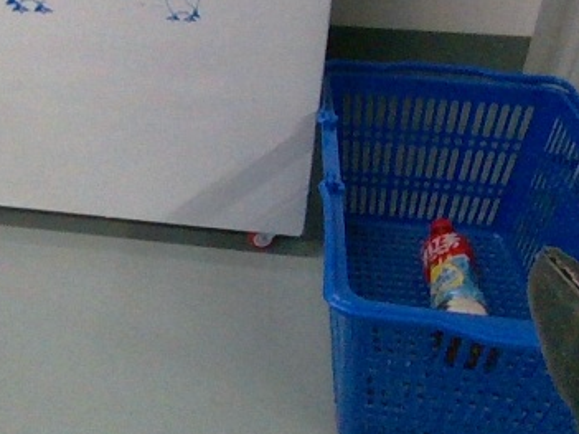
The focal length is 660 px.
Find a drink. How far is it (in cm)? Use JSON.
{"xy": [451, 268], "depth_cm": 78.1}
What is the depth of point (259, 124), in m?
0.791
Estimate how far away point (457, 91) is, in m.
0.863
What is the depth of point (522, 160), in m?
0.889
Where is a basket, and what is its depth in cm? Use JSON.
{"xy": [464, 396], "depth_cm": 58.8}
